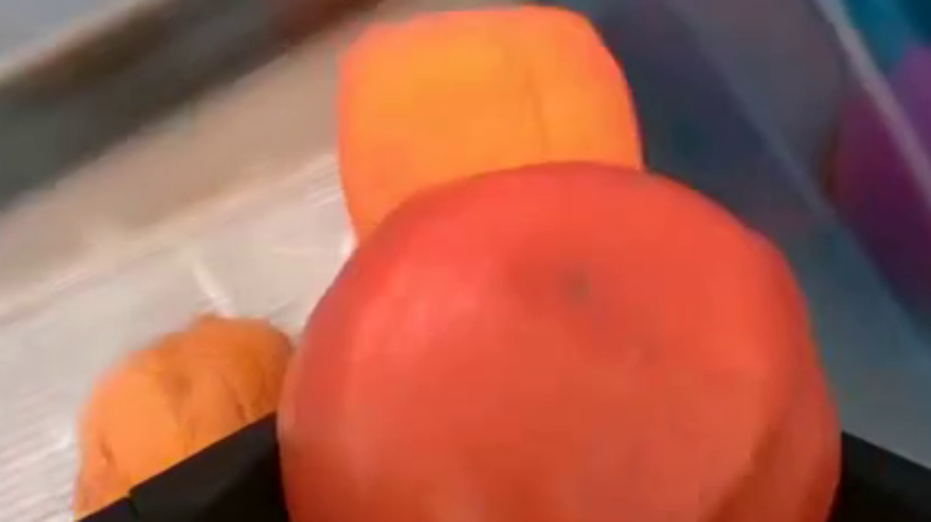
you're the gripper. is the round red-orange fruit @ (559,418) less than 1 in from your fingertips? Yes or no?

No.

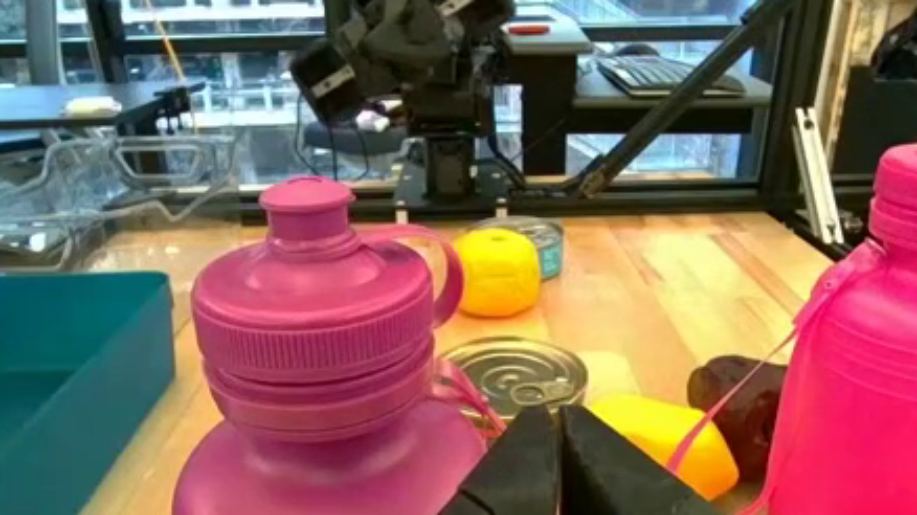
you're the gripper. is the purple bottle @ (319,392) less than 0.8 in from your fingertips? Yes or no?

No.

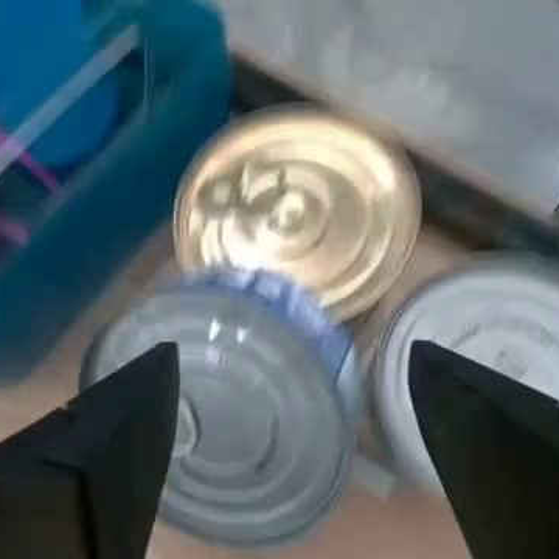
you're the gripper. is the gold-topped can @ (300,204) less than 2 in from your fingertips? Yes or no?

No.

